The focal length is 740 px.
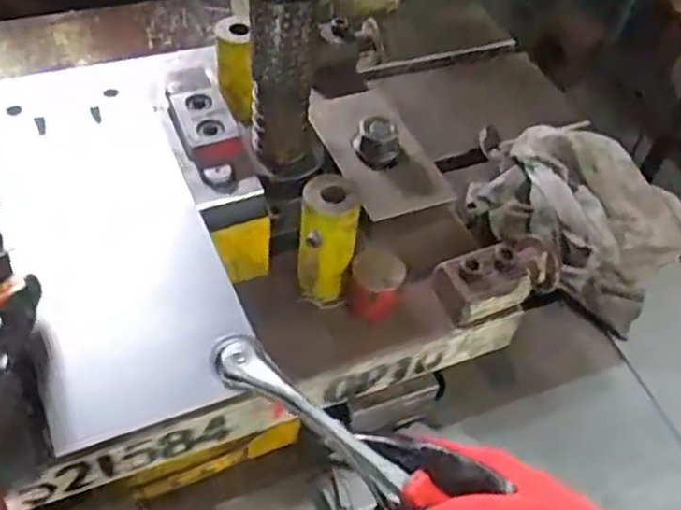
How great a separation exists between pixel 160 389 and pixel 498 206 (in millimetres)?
516

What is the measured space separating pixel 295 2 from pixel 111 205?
0.181m

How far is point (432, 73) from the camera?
3.442 feet

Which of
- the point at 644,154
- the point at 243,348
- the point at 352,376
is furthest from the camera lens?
the point at 644,154

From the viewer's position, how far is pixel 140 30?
53.26 inches

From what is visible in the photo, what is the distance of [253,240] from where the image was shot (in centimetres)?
54.5

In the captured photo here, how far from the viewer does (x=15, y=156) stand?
51.3 cm

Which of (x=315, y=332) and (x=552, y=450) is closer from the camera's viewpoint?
(x=315, y=332)

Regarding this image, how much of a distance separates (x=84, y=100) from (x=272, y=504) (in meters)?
0.344

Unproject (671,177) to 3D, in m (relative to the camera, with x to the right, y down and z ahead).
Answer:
(1.158, -0.274, 2.605)

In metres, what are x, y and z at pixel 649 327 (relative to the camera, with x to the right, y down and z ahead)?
(0.301, 0.071, 0.725)

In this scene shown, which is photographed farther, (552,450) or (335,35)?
(335,35)

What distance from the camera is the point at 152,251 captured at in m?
0.473

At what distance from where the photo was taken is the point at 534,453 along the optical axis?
659 millimetres

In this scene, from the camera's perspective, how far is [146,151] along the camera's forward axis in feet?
1.738

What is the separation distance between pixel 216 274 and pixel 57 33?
1.042 metres

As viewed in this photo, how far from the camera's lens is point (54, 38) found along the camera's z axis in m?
1.300

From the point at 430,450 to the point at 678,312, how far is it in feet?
1.551

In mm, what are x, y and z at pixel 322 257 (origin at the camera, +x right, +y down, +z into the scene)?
(-13, 2, 522)

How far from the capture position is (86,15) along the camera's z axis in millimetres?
1378

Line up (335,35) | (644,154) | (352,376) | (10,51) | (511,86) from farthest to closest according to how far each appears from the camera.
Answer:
(644,154) > (10,51) > (511,86) > (335,35) > (352,376)

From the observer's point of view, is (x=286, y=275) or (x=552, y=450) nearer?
(x=286, y=275)

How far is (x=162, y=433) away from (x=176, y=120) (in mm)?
225
